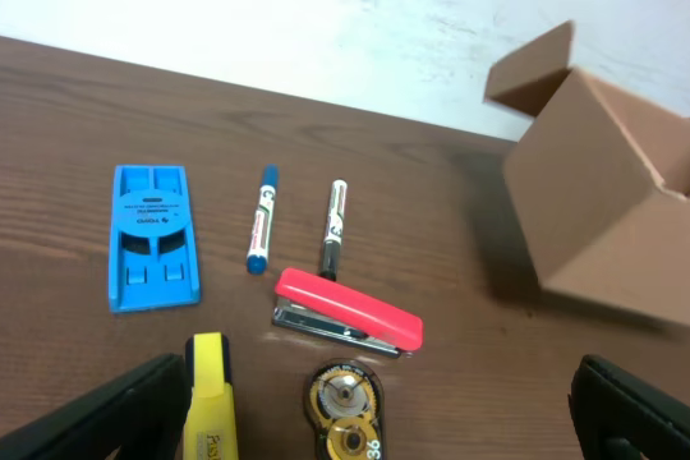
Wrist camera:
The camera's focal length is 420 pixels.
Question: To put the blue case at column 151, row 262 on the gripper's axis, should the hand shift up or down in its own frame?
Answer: Down.

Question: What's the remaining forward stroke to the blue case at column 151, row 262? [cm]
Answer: Around 17.5cm.

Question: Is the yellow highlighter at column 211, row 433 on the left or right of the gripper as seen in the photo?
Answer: Left.

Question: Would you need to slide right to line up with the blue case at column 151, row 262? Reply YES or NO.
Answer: NO.

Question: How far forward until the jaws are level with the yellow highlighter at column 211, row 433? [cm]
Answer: Around 7.0cm.

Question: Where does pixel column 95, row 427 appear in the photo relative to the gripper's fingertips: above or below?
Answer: Below.

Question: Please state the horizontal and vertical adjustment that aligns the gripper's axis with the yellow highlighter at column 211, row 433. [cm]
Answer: 8.3cm left, 11.0cm down.

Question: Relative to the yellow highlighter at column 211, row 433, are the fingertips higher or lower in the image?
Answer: Higher.

